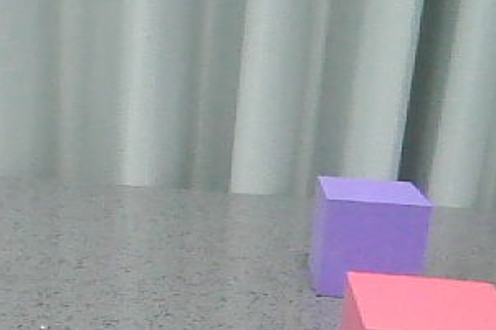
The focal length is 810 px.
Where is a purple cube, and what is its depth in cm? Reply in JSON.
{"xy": [372, 221], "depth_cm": 46.5}
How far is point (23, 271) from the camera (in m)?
0.48
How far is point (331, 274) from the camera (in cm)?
47.7
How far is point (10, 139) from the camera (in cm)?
70.2
